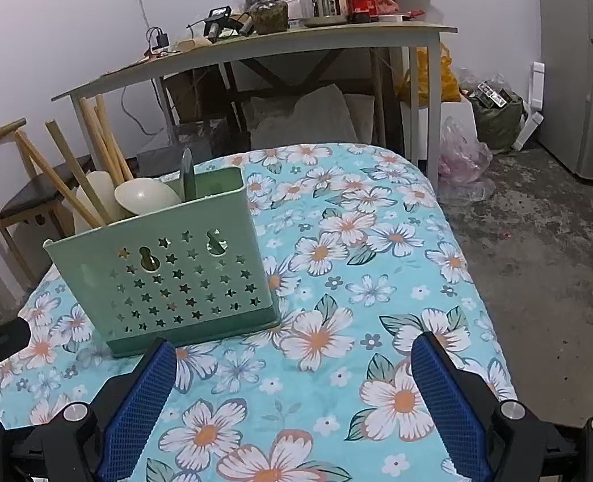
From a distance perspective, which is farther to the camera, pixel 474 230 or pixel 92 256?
pixel 474 230

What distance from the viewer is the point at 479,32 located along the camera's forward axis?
159.1 centimetres

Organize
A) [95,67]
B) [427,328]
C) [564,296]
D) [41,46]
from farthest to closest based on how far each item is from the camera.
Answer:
[95,67] > [41,46] > [564,296] > [427,328]

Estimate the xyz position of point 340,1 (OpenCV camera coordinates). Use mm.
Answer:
(158, -840, 1010)

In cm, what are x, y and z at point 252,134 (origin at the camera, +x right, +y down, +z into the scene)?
(-15.8, -38.9, 122.7)

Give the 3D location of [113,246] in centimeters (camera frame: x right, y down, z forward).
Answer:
(-14.7, 0.4, 25.5)

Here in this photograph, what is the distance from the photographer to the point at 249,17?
1.124 m

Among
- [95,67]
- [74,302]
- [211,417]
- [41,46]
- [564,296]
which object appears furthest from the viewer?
[95,67]

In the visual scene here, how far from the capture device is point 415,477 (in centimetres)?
18.7

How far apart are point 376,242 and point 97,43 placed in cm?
206.8

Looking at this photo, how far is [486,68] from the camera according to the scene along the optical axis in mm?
1712

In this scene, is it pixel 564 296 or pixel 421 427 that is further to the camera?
pixel 564 296

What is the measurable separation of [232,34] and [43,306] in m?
1.250

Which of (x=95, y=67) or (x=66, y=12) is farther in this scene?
(x=95, y=67)

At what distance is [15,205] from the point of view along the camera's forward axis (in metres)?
1.007

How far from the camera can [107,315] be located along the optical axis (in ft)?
0.952

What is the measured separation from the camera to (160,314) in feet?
0.985

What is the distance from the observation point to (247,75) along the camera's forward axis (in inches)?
73.61

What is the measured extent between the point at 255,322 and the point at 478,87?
6.065ft

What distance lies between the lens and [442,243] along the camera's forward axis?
389mm

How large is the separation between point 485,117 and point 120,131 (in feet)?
6.695

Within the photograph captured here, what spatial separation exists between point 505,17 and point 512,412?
2.311 meters

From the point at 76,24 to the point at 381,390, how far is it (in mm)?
2153
